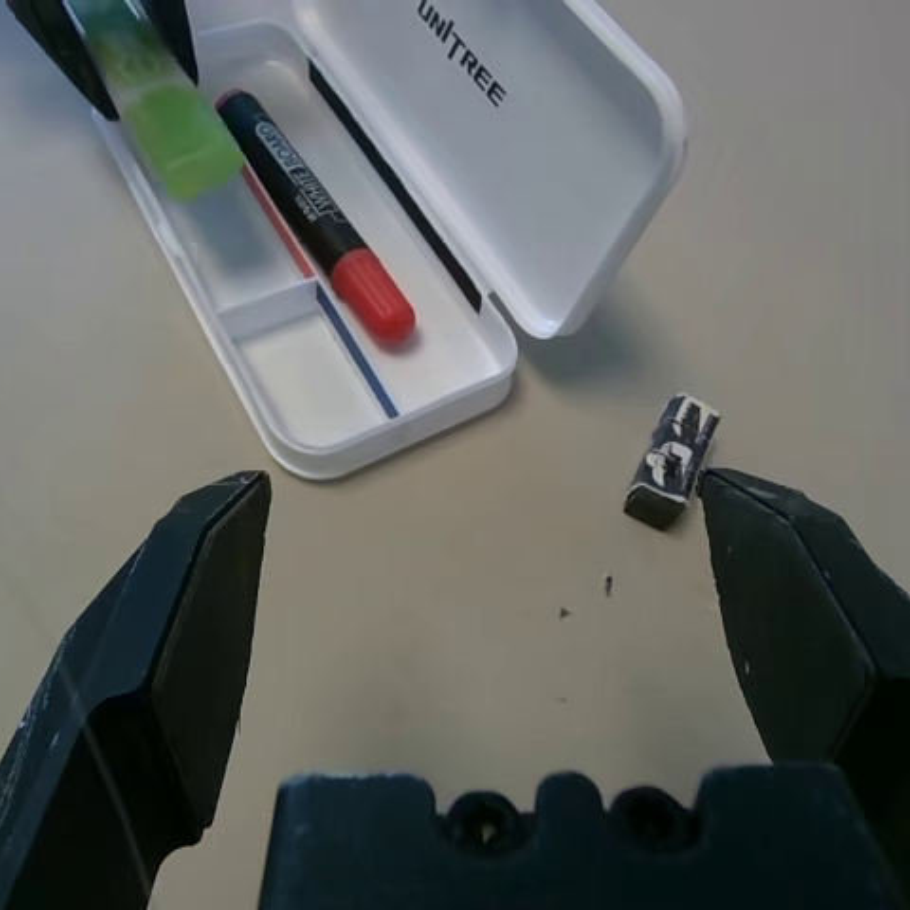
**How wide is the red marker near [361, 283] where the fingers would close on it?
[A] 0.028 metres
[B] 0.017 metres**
[B]

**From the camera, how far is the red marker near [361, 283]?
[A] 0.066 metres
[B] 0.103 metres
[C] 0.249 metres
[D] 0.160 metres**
[C]

